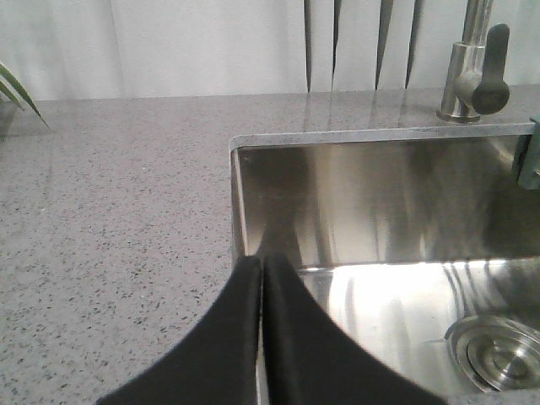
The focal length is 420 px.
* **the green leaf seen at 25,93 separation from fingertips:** 0.437 metres.
